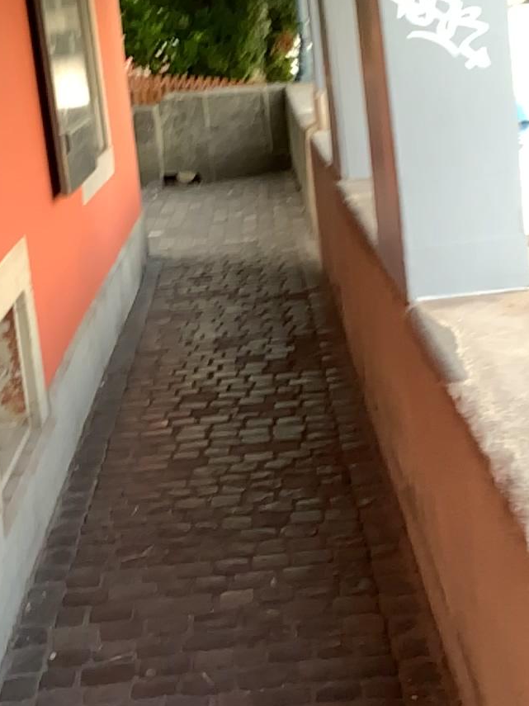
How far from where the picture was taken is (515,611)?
1.89 m

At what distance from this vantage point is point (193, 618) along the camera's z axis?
3186 millimetres

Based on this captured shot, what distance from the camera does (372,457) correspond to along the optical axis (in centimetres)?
391

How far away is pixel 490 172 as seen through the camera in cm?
292

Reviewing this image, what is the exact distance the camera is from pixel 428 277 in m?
3.01

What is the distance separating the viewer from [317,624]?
3.11m

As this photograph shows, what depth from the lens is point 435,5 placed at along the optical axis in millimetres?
2818

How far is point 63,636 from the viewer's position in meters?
3.15

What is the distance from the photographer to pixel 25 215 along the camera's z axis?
13.4 feet
